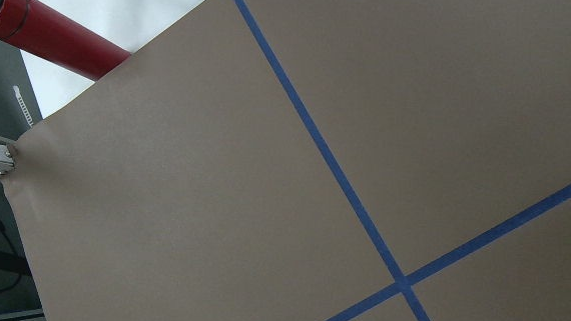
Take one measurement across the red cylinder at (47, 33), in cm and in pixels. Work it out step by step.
Physical size ≈ 5.9 cm
Edge pixels: (37, 54), (58, 12)
Size in pixels = √((58 - 37)² + (54 - 12)²) = 47 px
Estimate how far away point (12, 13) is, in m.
0.523
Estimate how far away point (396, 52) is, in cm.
48.4
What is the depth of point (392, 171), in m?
0.462
